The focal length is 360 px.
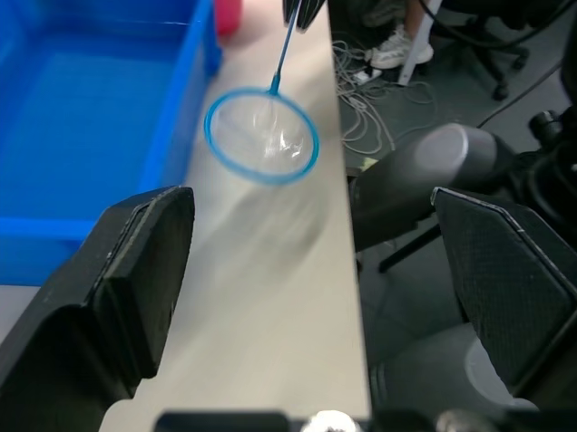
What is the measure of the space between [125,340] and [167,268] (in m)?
0.017

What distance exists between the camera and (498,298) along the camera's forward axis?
0.235 feet

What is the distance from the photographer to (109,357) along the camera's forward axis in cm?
6.0

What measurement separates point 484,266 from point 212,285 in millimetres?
201

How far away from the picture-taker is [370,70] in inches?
56.51

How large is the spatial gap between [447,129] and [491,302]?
38.0 cm

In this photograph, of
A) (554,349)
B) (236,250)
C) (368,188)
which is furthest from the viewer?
(368,188)

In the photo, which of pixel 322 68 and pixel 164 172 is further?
pixel 322 68

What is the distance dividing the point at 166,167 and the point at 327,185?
140 mm

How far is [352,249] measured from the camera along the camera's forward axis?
282 mm

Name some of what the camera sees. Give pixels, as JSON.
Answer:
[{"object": "net", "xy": [262, 135]}]

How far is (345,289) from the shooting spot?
0.263m

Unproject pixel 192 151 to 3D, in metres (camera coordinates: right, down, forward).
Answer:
(-0.081, -0.054, 0.301)

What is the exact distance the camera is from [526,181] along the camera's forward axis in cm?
35.8

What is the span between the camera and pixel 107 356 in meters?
0.060

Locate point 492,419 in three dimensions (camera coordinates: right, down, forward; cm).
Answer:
(2.7, 2.7, 4.8)

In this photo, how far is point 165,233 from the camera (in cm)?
7.4
